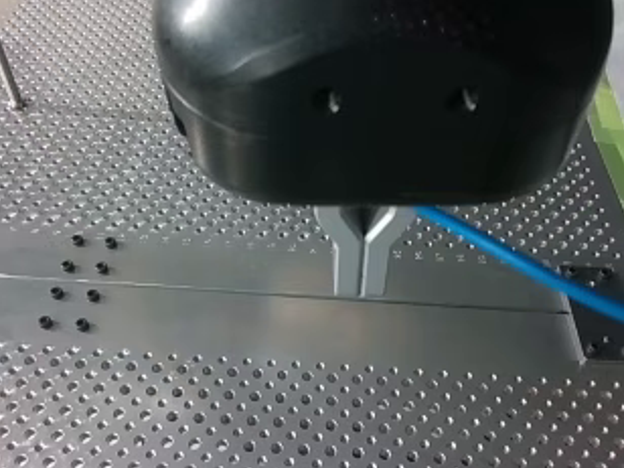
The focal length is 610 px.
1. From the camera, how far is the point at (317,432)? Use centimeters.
45.8
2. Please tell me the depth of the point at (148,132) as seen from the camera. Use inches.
26.8
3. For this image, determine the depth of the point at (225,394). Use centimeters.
47.8
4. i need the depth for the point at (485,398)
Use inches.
19.0
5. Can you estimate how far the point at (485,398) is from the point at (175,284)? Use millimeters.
278
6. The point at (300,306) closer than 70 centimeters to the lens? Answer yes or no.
yes
